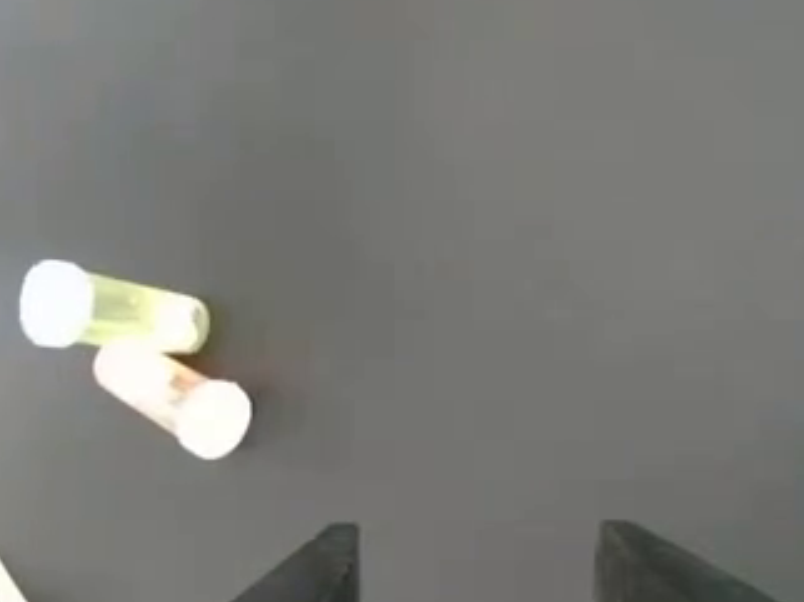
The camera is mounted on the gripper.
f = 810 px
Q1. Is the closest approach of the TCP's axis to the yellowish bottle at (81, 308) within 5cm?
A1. no

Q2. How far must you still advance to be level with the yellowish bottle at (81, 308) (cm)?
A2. 14.9cm

